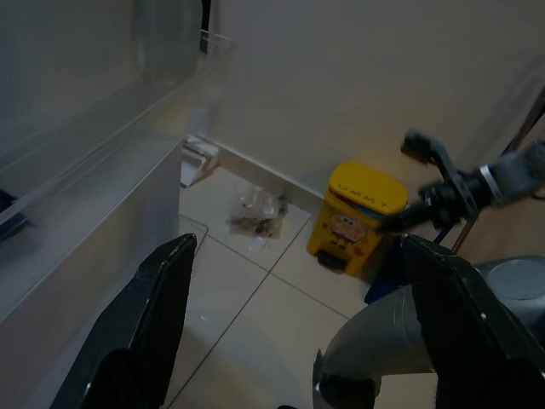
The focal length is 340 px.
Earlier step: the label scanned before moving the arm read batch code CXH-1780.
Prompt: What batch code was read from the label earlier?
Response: CXH-1780

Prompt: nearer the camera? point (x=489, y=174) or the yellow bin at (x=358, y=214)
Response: That's point (x=489, y=174).

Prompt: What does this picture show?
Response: A dim view past black gripper fingers of a tiled floor with a yellow cartoon-decorated bin, a clear plastic bag, a clear-walled container on the left and part of a robot arm on the right.

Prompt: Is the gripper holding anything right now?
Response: No, it looks empty.

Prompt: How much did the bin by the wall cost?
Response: The photo can't tell me its price.

